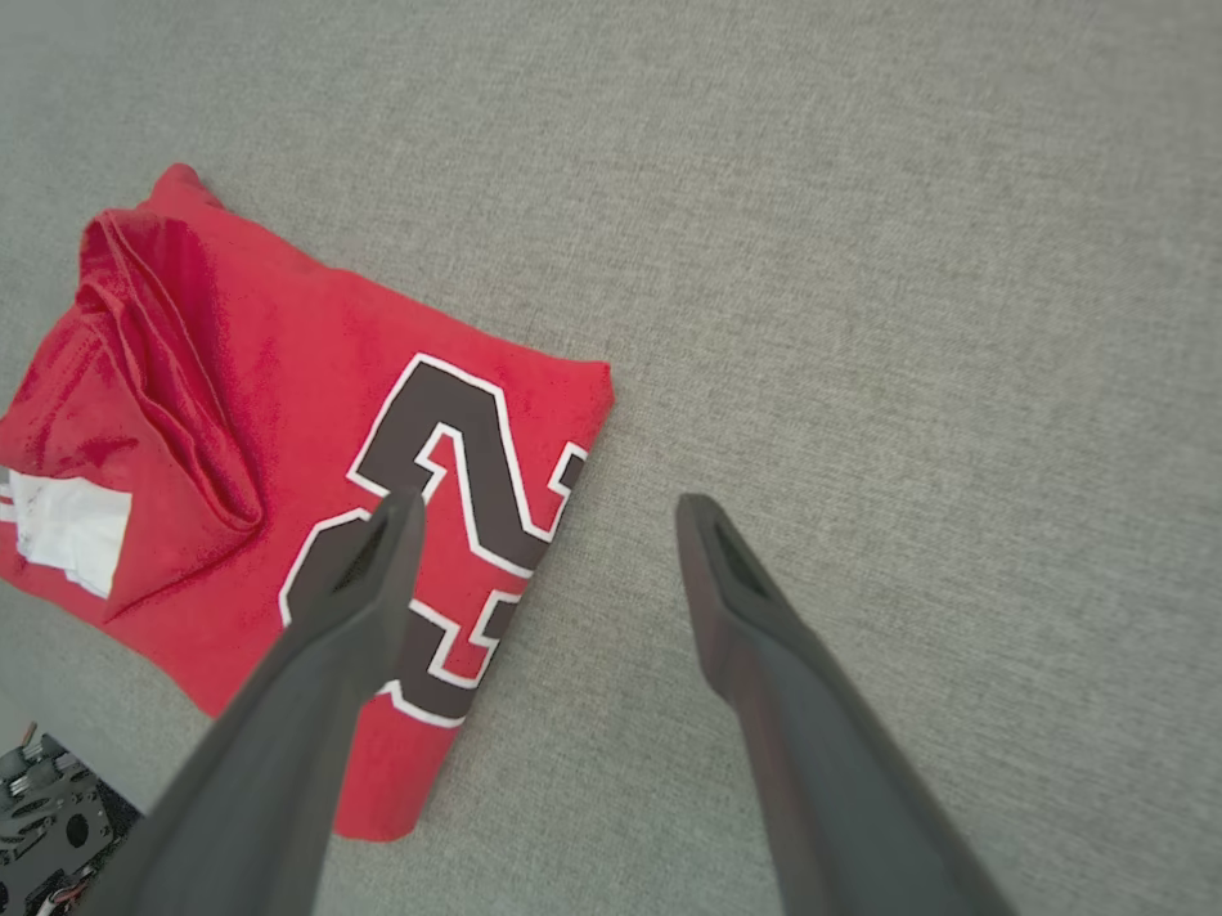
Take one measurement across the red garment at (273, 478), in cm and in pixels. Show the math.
Real size: about 15.1 cm
Edge pixels: (178, 681), (366, 281)
Size in the image = sqrt((366 - 178)^2 + (681 - 281)^2) = 442 px
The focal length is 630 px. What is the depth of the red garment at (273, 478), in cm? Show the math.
Depth = focal length * real size / size in the image = 630 * 15.1 / 442 = 21.5 cm
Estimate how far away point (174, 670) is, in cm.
21.2
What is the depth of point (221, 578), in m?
0.210
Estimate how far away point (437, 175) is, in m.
0.238
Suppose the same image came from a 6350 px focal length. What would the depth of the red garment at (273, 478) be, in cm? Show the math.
Depth = focal length * real size / size in the image = 6350 * 15.1 / 442 = 216.9 cm
